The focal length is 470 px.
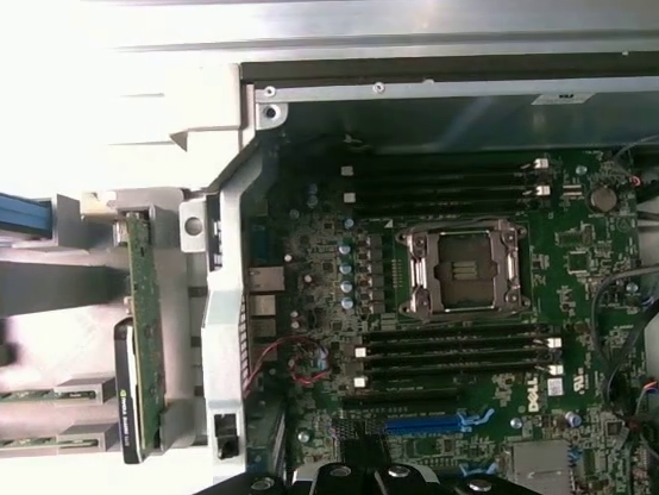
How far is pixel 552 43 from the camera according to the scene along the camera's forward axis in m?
0.392

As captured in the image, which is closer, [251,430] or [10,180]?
[251,430]

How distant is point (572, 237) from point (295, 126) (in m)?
0.238

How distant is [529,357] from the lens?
1.171 ft

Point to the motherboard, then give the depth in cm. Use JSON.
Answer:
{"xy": [575, 258], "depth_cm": 36.5}

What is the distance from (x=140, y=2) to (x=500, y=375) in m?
0.421

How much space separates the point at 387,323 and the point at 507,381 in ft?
0.343

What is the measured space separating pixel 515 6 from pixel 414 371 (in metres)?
0.314

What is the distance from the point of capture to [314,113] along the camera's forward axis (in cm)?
24.4

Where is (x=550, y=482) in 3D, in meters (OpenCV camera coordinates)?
(0.170, 0.180, 0.349)

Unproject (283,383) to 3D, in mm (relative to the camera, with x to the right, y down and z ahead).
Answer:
(-35, 104, 356)

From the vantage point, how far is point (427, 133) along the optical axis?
0.325m

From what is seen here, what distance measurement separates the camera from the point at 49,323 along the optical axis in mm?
365

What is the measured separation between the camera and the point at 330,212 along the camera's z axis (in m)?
0.364

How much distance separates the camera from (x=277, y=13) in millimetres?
396

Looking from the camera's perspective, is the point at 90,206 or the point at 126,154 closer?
the point at 90,206

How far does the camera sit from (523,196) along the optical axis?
36.3cm

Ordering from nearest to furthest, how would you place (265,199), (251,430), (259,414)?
(251,430) → (259,414) → (265,199)
